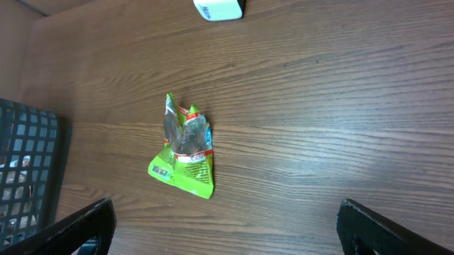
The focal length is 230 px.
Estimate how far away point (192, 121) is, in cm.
40.5
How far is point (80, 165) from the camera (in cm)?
60.1
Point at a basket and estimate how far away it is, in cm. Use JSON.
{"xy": [35, 133], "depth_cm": 54.8}
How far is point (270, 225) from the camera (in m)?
0.367
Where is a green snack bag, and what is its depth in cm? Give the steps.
Location: (180, 166)
Edge pixels: (178, 187), (198, 109)
Size in the image = √((198 − 178)² + (187 − 109)²) = 81 px
Physical size ≈ 15.3 cm
Distance from the camera = focal length × physical size ÷ size in the image = 230 × 15.3 ÷ 81 = 43.4 cm
